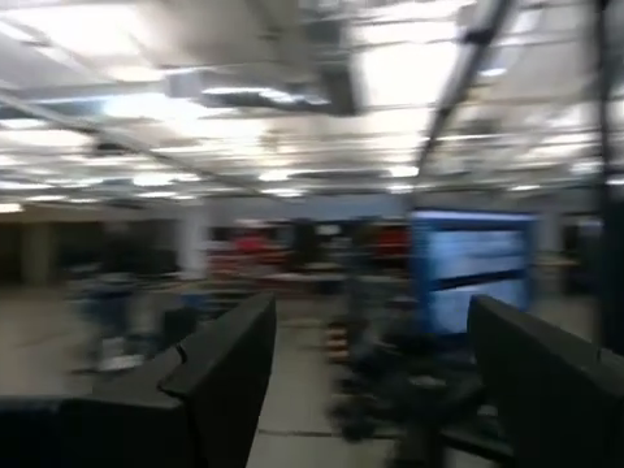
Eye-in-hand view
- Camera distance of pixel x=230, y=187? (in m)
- 4.452 m.
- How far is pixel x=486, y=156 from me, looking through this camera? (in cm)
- 416.4 cm.
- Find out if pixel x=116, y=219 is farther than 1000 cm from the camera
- No.
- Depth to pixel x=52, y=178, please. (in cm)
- 440.0 cm.
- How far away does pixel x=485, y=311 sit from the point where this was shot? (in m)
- 0.095 m.
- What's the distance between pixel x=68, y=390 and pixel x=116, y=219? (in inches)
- 79.8 in.
